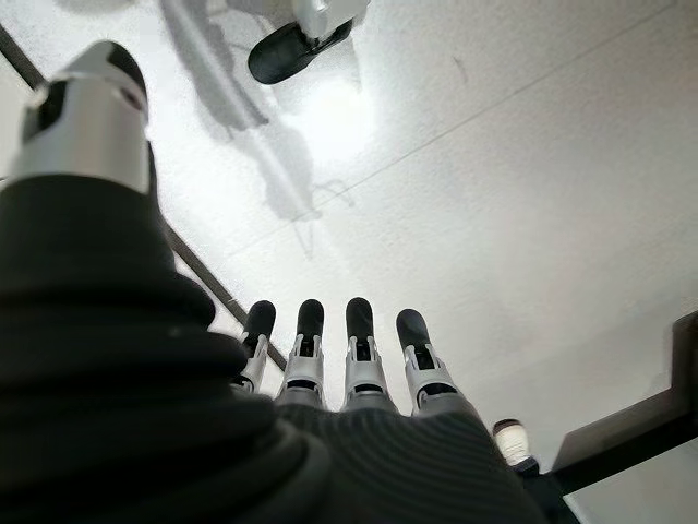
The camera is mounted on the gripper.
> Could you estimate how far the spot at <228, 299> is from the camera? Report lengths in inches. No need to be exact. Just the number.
29
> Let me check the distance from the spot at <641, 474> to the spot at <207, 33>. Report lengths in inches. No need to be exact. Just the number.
70
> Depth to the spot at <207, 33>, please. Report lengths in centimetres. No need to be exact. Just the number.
55
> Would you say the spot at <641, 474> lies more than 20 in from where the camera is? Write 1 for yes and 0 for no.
1
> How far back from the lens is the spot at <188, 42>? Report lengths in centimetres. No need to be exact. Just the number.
55
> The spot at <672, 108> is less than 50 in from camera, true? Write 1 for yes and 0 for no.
1
